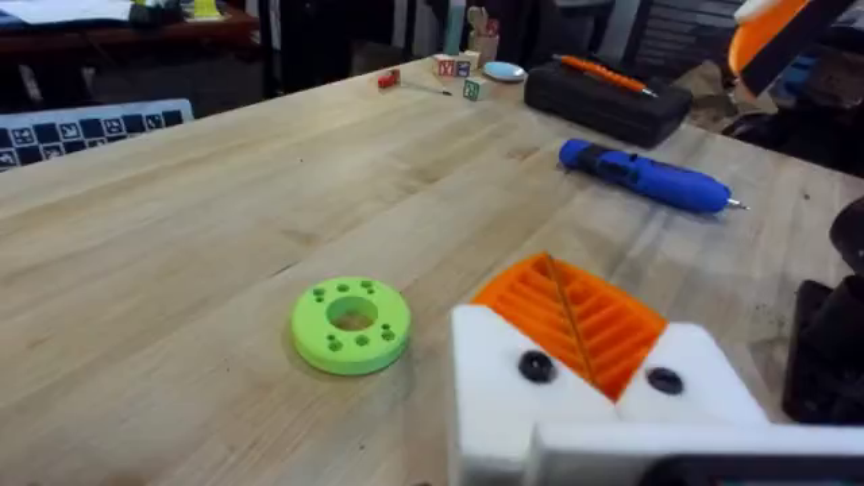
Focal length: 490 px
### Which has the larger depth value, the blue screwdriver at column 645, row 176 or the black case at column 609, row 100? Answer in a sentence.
Given the blue screwdriver at column 645, row 176 and the black case at column 609, row 100, the farther one from the lens is the black case.

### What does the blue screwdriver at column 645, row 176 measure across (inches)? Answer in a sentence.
The real-world width of the blue screwdriver at column 645, row 176 is close to 1.8in.

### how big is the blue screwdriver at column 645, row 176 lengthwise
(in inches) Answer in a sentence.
Lengthwise, the blue screwdriver at column 645, row 176 comes in at around 9.0in.

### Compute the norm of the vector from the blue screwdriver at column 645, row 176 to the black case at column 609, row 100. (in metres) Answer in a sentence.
The actual distance between the blue screwdriver at column 645, row 176 and the black case at column 609, row 100 is close to 0.200m.

